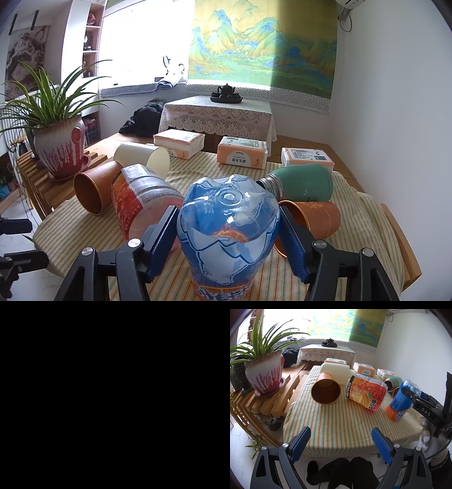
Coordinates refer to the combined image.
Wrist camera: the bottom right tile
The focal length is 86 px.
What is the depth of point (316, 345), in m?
1.04
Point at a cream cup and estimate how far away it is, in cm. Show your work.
Position in the image: (335, 372)
Edges: (319, 371), (349, 375)
Size in pixels = √((349 − 319)² + (375 − 371)²) = 30 px
Physical size ≈ 9.7 cm
Depth = focal length × physical size / size in pixels = 86 × 9.7 / 30 = 27.8 cm
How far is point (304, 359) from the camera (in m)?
0.91
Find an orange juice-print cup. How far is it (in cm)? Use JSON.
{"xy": [366, 393], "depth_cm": 19.3}
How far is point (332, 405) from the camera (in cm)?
22.5
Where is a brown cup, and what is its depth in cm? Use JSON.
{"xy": [325, 390], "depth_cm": 25.9}
